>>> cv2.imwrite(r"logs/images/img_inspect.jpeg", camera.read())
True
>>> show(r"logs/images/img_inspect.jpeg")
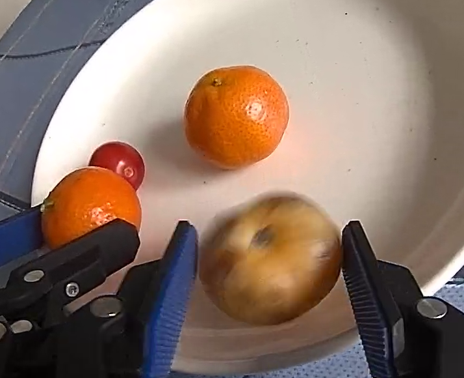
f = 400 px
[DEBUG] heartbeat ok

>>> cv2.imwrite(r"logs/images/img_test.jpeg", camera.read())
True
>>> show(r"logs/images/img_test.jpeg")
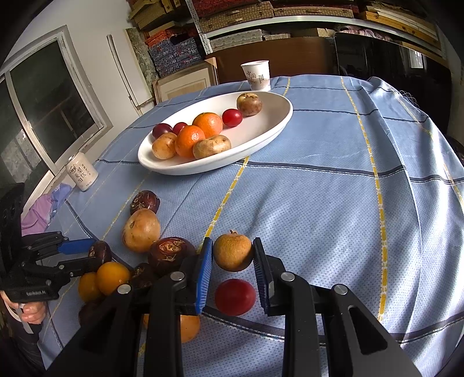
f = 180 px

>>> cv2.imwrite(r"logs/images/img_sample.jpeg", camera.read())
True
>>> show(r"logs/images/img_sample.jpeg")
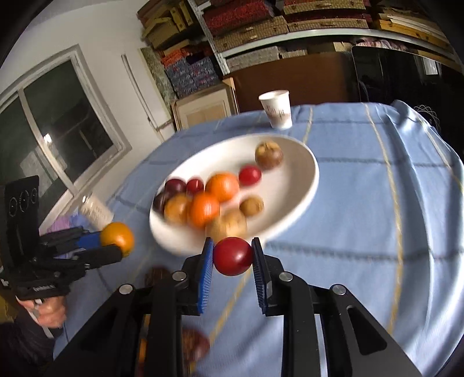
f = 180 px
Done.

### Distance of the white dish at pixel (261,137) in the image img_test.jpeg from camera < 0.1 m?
no

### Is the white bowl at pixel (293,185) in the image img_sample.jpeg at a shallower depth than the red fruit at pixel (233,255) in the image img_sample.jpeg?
no

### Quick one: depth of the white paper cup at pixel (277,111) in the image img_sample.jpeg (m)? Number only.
0.364

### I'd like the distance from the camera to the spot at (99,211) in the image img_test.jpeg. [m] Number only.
0.249

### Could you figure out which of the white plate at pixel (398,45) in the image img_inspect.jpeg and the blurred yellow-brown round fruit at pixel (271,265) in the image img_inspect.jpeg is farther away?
white plate

